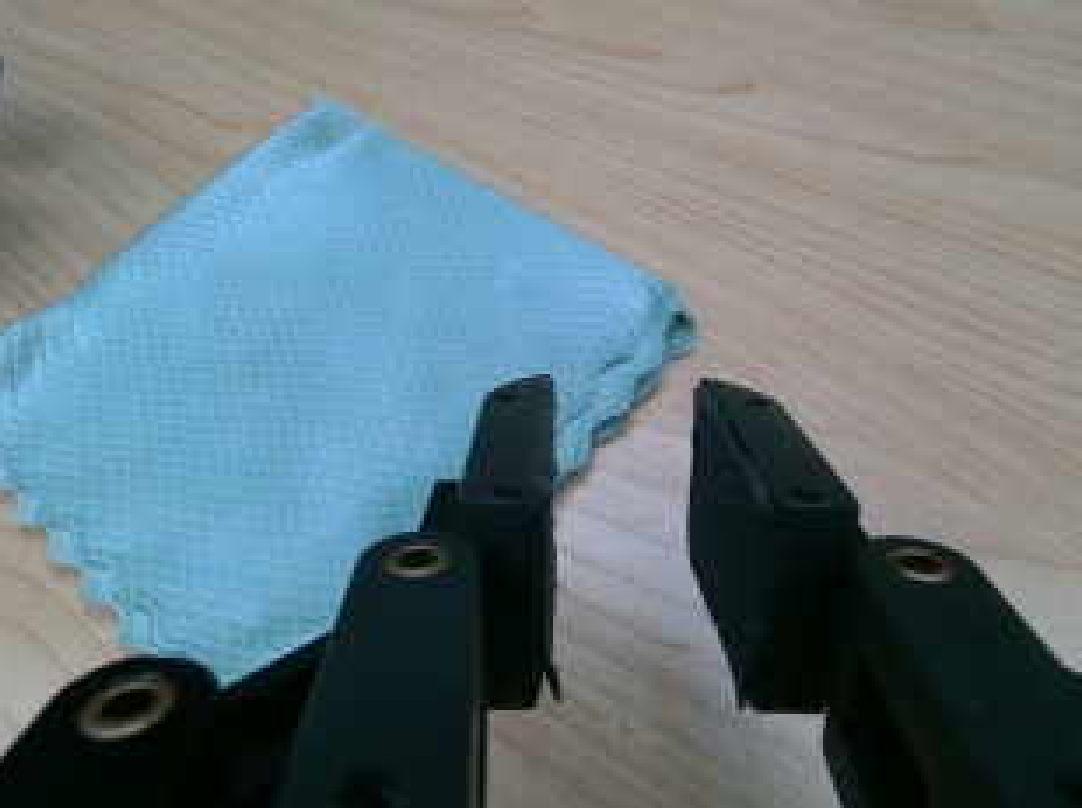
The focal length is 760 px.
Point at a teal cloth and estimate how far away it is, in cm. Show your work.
Pixel: (215, 414)
Edge pixels: (52, 554), (543, 219)
Size in pixels = sqrt((543 - 52)**2 + (554 - 219)**2) = 594 px
Actual size ~ 12.9 cm
Depth = focal length * actual size / size in pixels = 760 * 12.9 / 594 = 16.5 cm
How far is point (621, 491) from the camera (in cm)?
14.8
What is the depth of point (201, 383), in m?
0.17
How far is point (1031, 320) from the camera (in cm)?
16.5
